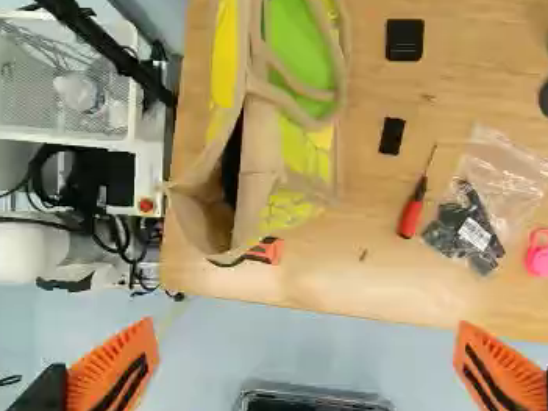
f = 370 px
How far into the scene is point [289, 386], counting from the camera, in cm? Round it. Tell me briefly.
Looks like 129 centimetres.

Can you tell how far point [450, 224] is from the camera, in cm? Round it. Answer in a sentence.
I'd estimate 61 centimetres.

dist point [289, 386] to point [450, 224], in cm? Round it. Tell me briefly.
About 95 centimetres, straight-line.

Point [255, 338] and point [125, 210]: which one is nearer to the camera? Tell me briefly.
Point [125, 210], I think.

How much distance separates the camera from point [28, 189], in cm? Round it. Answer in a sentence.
It's roughly 85 centimetres from the lens.

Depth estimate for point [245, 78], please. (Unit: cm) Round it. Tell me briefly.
Approximately 36 centimetres.

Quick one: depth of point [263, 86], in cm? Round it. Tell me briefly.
Close to 37 centimetres.

